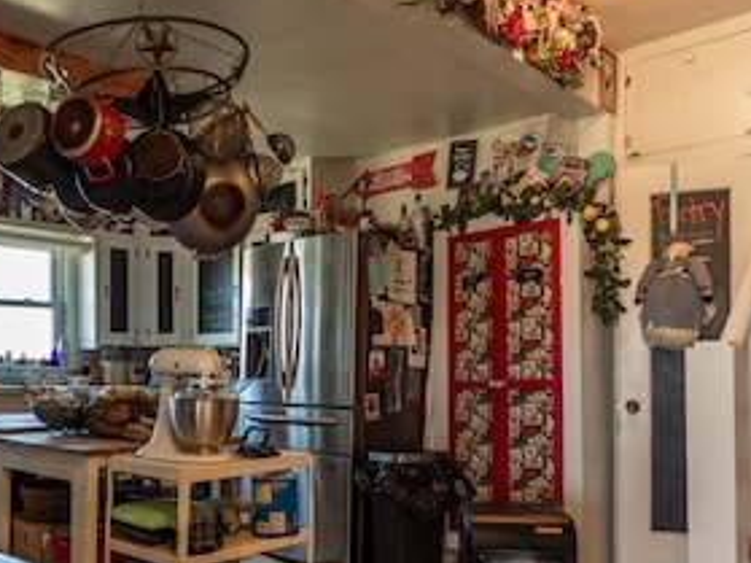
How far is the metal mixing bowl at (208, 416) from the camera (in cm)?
255.5
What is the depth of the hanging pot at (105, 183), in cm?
274.2
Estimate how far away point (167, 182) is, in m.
2.781
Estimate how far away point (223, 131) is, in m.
2.914
